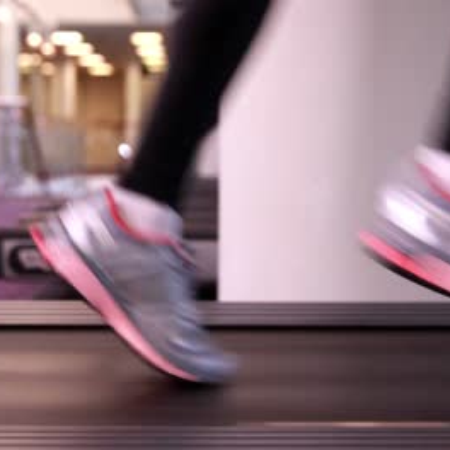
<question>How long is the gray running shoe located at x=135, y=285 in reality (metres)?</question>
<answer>0.264</answer>
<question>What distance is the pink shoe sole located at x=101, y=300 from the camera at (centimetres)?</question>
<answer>168.6</answer>
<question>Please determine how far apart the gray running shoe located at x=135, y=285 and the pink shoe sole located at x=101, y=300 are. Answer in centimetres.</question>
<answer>4.2</answer>
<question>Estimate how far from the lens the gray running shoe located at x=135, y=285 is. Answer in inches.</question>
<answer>66.1</answer>
